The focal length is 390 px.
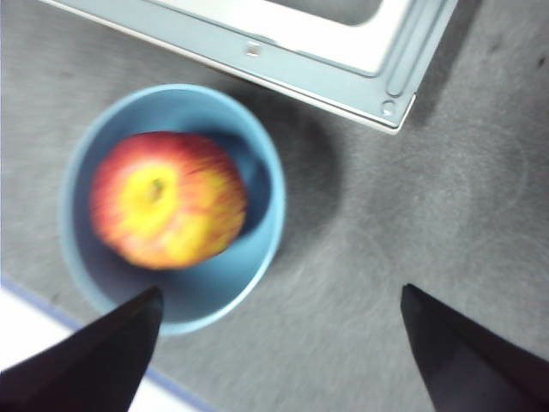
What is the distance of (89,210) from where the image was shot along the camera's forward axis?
0.22 metres

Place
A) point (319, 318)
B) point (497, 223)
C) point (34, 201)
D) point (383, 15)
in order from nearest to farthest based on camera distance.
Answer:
point (383, 15), point (497, 223), point (319, 318), point (34, 201)

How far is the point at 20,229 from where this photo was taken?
0.28m

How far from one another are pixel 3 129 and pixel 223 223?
218 millimetres

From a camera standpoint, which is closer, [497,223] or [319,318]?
[497,223]

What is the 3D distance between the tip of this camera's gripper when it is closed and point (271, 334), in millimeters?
115

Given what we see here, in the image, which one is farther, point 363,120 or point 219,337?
point 219,337

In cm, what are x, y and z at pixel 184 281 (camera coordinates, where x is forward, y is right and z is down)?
(21.7, -5.4, 4.3)

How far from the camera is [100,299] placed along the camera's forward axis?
0.20 meters

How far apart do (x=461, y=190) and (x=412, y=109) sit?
0.05 metres

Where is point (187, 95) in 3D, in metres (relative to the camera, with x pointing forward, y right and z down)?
(0.201, -0.049, -0.057)

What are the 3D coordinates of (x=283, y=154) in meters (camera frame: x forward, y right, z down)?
(0.233, 0.001, -0.031)

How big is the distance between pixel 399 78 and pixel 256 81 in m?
0.07

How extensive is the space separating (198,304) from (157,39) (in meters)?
0.14

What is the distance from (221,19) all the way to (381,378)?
209 mm

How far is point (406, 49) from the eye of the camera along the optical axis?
0.17 meters

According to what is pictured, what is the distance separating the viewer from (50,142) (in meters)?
0.28

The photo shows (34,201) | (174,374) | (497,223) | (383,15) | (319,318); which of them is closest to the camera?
(383,15)

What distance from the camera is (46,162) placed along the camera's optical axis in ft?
0.92

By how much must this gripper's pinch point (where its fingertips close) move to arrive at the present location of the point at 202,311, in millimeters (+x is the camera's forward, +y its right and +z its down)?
(62, -39, 21)

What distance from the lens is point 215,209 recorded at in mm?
186

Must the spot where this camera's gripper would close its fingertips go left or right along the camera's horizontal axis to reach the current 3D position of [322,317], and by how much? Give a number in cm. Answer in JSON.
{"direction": "right", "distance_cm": 2.2}

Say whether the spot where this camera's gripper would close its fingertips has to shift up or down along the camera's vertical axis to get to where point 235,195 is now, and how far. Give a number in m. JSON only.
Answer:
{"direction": "up", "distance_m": 0.035}

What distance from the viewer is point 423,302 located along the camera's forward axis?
0.348 ft

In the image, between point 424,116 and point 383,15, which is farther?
point 424,116

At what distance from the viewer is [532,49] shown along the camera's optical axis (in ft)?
0.66

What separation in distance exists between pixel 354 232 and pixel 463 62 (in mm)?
109
